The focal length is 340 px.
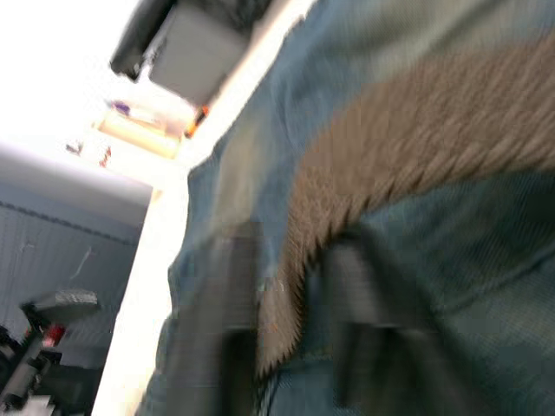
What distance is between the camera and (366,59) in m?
0.195

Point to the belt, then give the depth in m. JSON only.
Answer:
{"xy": [416, 146], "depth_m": 0.063}

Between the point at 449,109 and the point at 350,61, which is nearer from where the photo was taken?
the point at 449,109

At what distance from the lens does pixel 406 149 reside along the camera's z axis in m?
0.064

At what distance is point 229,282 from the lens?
0.065 metres

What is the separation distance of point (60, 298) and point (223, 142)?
0.229 metres

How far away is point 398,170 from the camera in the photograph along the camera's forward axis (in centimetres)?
6.3

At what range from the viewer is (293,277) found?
0.079 m

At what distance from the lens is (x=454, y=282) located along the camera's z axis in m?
0.095

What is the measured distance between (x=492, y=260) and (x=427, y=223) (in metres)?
0.020

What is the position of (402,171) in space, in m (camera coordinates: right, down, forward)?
(0.023, -0.006, 0.062)

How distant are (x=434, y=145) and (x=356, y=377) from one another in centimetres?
4.6

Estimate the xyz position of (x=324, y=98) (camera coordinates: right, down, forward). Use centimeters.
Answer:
(3.0, -6.8, 21.6)

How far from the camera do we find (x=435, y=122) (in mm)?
64

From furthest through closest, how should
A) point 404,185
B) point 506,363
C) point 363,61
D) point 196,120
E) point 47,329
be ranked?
point 196,120 > point 47,329 > point 363,61 > point 506,363 > point 404,185

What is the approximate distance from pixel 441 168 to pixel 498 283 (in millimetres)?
50

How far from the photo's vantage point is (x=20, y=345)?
0.271m

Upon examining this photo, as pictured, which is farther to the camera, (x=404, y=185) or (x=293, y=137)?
(x=293, y=137)
